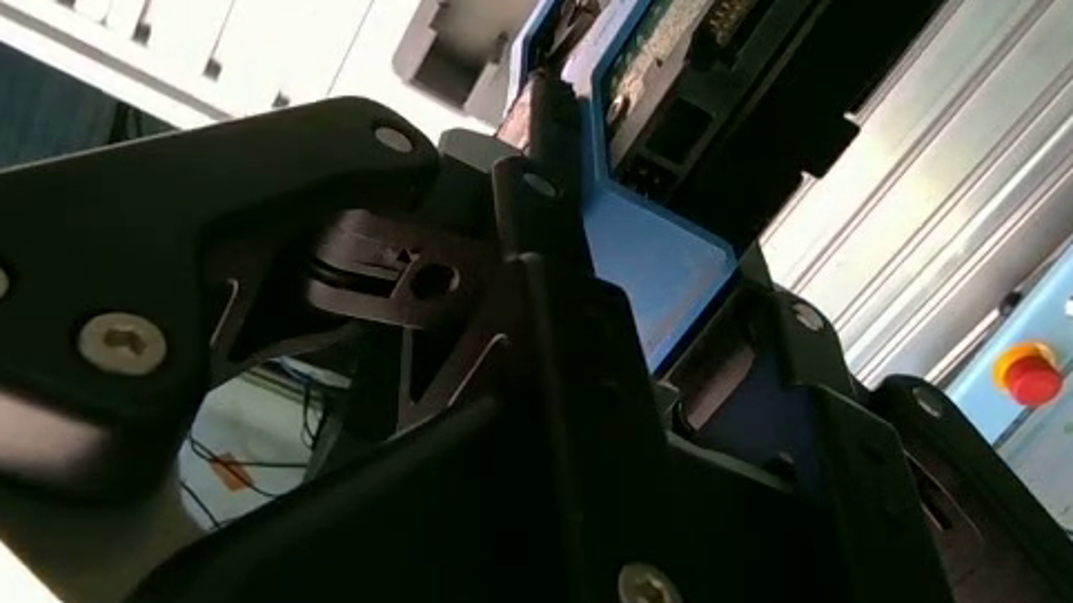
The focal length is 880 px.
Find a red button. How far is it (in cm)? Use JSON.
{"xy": [1034, 379], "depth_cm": 49.9}
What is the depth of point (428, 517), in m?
0.07
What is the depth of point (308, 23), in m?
0.46
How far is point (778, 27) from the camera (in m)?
0.12
